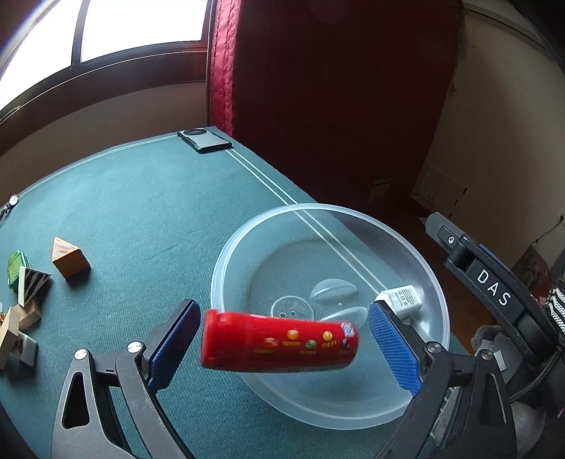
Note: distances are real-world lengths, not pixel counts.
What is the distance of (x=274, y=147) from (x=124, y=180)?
0.408 m

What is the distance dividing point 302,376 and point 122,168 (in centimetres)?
43.2

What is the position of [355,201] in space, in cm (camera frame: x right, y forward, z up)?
(37.1, 105.5, 19.0)

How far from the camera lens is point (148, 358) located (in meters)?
0.060

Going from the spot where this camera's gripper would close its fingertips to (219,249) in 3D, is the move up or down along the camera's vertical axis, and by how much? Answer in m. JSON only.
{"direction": "up", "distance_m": 0.024}

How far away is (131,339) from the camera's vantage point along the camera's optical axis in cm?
13.3

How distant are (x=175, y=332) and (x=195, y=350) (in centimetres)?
8.0

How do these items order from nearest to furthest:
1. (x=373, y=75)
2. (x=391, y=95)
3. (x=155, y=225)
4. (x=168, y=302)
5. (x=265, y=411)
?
(x=265, y=411) < (x=168, y=302) < (x=155, y=225) < (x=373, y=75) < (x=391, y=95)

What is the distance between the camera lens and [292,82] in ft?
1.517

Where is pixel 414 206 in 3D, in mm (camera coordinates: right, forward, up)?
(1228, 1760, 307)

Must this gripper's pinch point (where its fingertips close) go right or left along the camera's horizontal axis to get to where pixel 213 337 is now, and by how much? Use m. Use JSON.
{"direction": "left", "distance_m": 0.030}

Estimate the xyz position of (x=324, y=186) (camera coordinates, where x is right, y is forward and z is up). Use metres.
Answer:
(0.162, 0.821, 0.206)

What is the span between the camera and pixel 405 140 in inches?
41.48

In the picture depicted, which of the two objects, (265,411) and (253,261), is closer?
(265,411)

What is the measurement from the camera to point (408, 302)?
0.600 feet

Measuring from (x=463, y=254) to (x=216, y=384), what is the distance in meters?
0.177

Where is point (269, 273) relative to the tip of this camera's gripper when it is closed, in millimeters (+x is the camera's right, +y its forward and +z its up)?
(-13, 80, 1)

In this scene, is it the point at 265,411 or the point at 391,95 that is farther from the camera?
the point at 391,95

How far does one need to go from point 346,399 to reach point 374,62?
3.056ft

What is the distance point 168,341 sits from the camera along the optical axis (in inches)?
2.90

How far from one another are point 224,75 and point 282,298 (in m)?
0.526

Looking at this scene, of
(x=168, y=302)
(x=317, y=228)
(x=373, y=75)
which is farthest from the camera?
(x=373, y=75)

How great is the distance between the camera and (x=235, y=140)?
45.9 centimetres

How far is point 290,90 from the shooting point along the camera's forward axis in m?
0.476

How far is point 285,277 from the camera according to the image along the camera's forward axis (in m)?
0.211

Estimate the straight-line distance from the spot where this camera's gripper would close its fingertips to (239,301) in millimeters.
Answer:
65

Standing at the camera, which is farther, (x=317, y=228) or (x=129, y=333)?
(x=317, y=228)
